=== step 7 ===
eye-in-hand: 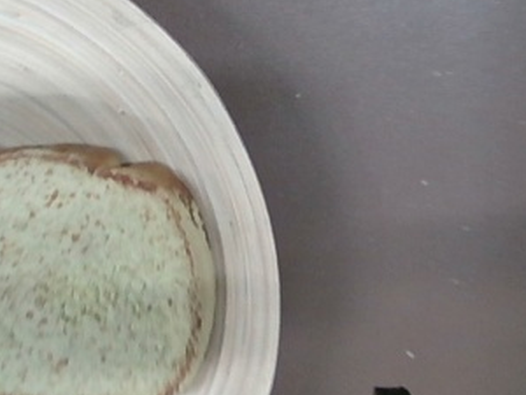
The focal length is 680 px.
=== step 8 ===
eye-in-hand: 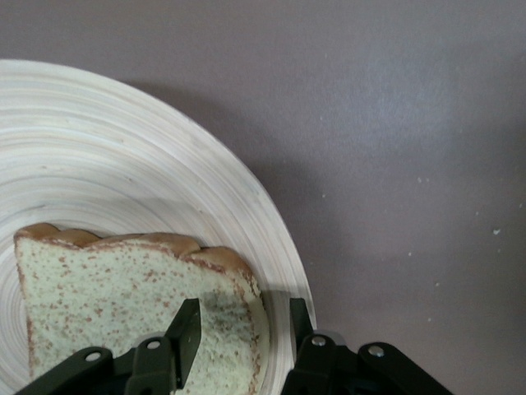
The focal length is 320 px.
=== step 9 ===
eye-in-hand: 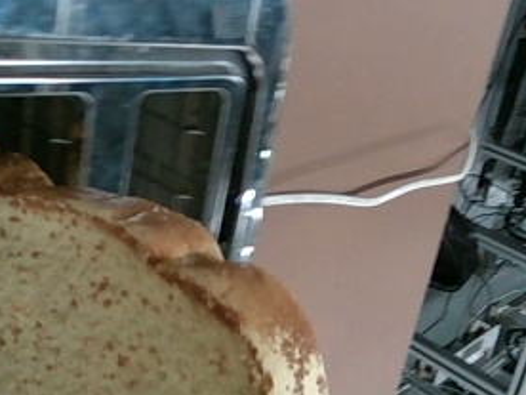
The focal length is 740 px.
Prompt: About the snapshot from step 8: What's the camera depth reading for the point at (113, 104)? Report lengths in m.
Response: 0.148

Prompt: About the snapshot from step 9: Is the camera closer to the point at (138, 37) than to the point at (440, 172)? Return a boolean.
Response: true

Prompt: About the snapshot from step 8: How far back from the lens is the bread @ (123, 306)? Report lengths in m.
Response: 0.171

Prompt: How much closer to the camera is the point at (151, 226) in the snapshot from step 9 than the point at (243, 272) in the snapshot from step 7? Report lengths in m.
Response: 0.087

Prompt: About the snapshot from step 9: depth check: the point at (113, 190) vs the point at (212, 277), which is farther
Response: point at (113, 190)

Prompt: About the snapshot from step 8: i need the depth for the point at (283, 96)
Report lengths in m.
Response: 0.188

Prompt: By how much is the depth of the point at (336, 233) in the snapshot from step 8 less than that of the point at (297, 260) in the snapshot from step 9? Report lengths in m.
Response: 0.438

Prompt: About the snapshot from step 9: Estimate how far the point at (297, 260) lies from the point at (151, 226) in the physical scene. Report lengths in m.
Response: 0.465

